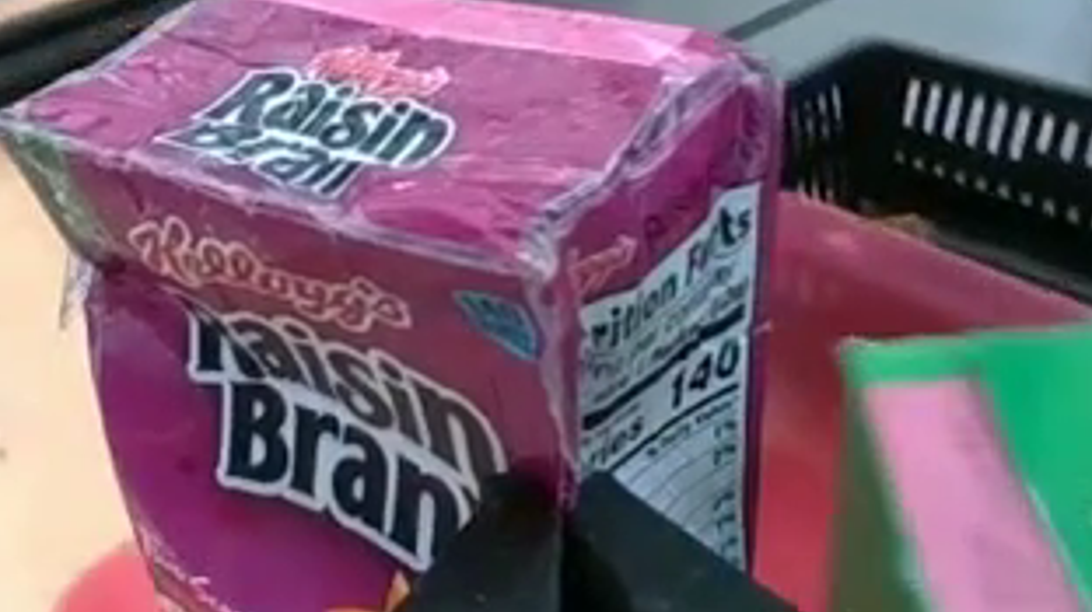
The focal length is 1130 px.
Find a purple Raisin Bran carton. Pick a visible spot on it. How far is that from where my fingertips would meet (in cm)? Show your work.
Where the fingertips would meet: at (548, 514), depth ≈ 10.9 cm
Purple Raisin Bran carton: at (407, 197), depth ≈ 9.6 cm
Forward = object depth - fingertip depth = 9.6 - 10.9 = -1.3 cm
Right of the fingertips ≈ -1.3 cm
Down from the fingertips ≈ -2.9 cm
Total distance = √(forward² + right² + down²) = √((-1.3)² + (-1.3)² + (-2.9)²) = 3.4 cm
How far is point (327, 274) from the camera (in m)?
0.10
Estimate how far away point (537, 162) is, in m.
0.10
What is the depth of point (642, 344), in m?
0.10
